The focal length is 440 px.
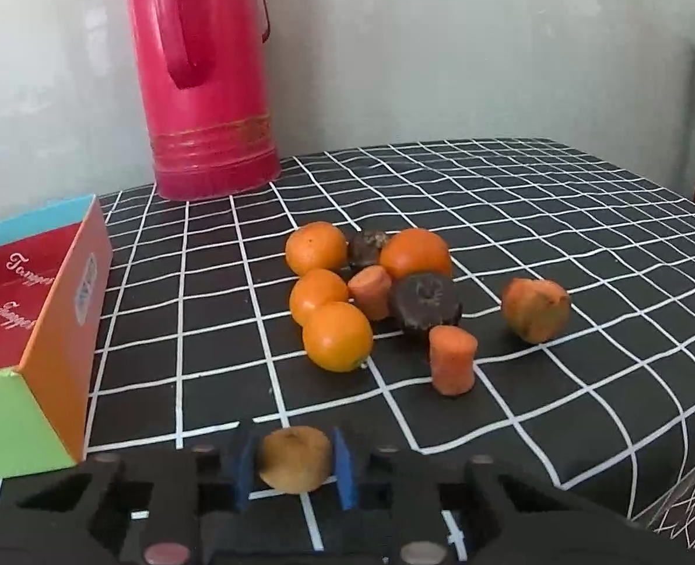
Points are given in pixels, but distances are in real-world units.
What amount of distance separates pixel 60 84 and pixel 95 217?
12.92 inches

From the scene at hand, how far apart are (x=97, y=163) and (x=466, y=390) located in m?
0.54

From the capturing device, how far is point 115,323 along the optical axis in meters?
0.24

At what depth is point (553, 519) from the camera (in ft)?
0.20

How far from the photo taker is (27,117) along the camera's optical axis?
1.422ft

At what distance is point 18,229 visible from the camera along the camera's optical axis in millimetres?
281

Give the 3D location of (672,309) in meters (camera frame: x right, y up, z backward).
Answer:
(0.222, -0.011, -0.233)

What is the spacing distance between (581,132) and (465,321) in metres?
0.71

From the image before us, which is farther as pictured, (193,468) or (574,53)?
(574,53)

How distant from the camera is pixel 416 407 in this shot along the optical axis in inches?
6.96

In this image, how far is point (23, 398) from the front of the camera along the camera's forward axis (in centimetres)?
11.9

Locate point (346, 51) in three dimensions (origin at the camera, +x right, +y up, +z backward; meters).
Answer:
(0.007, 0.323, -0.545)

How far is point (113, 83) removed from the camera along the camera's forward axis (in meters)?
0.46

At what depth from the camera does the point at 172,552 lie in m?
0.05

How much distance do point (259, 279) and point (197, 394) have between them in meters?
0.11

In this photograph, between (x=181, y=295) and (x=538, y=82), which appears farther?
(x=538, y=82)

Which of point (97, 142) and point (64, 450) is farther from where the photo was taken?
point (97, 142)

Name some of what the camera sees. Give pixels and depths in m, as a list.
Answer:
- small brown fruit (295, 459): 0.125 m
